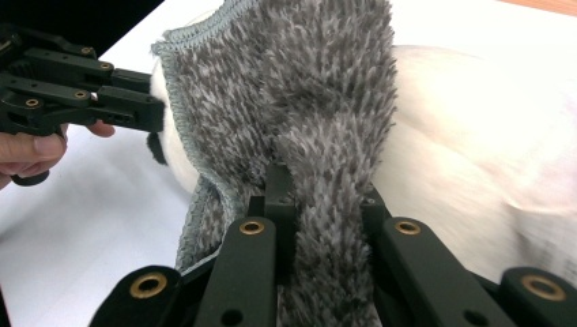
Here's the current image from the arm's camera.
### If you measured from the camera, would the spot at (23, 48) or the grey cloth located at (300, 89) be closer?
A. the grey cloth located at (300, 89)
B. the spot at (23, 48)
A

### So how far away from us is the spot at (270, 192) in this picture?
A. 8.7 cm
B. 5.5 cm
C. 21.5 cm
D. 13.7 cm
A

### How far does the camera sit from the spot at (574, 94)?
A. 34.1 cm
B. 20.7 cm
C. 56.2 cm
B

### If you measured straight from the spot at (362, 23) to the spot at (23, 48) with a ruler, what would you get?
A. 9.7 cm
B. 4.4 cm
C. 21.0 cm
C

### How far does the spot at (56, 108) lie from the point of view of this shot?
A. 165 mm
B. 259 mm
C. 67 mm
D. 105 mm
A

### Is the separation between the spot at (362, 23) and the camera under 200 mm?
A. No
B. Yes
B

